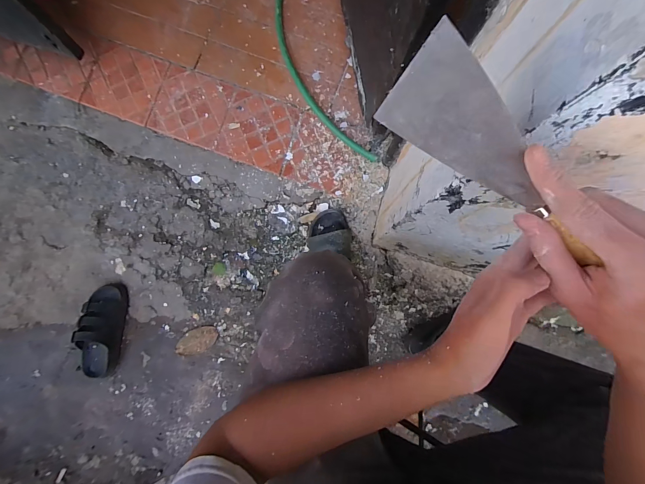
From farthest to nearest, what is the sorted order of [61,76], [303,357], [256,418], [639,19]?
[61,76], [303,357], [256,418], [639,19]

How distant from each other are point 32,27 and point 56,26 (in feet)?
0.142

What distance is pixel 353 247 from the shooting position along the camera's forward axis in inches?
32.32

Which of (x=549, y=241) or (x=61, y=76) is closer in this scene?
(x=549, y=241)

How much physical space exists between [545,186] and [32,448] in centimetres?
132.3

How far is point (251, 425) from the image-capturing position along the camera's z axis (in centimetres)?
28.0

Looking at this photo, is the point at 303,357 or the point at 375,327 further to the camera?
the point at 375,327

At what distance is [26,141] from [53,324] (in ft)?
1.705

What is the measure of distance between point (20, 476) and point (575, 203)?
1357mm

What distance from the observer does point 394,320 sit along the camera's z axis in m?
0.824

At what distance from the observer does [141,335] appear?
0.872 metres

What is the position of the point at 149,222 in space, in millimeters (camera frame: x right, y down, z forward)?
(-500, -57, 854)

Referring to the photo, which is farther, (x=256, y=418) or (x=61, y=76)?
(x=61, y=76)

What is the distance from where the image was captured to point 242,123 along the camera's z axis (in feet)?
2.675

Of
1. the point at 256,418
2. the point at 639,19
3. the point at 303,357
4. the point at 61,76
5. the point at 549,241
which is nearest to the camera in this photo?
the point at 639,19

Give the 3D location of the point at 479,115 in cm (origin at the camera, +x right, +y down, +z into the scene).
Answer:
(9.3, -7.5, 17.5)

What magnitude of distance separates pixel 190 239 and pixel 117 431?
0.579 metres

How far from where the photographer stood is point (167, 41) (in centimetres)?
80.6

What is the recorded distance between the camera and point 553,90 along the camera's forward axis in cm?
19.7

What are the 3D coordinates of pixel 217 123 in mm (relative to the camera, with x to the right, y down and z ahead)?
(-289, -324, 809)

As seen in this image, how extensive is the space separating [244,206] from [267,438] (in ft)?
2.120

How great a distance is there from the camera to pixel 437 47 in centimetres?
15.9

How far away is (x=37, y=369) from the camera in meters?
0.873
